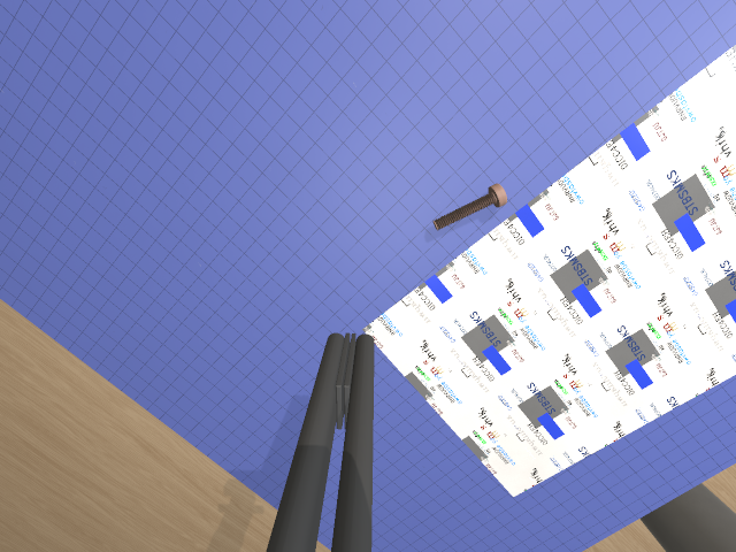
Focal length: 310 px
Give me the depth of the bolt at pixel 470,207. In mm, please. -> 203
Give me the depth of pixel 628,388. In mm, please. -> 243
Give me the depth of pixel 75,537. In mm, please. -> 1545
